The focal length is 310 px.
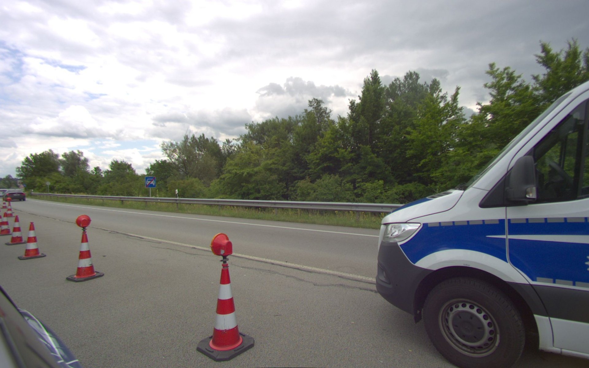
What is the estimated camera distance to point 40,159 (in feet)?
237

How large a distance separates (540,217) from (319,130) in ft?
63.6

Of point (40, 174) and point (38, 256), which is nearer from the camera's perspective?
point (38, 256)

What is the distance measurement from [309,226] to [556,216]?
9305 millimetres

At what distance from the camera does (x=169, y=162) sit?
51644 mm

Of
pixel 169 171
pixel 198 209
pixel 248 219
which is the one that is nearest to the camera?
pixel 248 219

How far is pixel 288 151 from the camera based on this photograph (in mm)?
22673

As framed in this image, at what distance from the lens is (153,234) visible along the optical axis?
31.8 feet

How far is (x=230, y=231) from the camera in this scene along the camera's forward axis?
1030cm

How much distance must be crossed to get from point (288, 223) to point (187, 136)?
44.2m

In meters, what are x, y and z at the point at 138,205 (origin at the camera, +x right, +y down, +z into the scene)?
(-10.48, 1.55, 21.13)

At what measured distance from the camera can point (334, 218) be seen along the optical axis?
43.3 ft

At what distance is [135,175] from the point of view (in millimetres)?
53008

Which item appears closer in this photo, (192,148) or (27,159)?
(192,148)

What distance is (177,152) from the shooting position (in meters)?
49.3

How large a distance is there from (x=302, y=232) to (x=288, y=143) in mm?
12724

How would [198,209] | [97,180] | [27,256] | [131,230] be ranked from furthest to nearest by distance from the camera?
[97,180] > [198,209] > [131,230] > [27,256]

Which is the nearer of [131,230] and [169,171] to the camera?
[131,230]

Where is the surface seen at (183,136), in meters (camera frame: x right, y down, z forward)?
(-18.06, -7.60, 52.13)

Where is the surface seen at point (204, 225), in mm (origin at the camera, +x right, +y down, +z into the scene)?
(-3326, 1613, 11967)

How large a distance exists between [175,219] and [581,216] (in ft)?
47.2

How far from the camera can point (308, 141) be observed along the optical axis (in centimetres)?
2163

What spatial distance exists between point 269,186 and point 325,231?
32.4 ft
